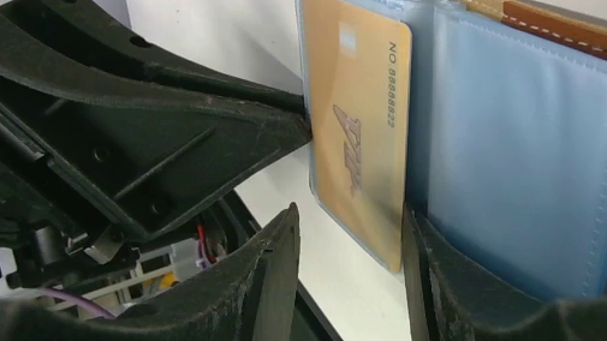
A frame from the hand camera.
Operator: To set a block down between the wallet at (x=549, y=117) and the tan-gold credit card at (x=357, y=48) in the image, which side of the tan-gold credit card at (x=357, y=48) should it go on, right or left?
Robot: right
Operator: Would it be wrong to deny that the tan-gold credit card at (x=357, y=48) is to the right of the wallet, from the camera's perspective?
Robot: no
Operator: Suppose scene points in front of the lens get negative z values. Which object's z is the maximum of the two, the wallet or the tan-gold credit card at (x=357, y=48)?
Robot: the wallet
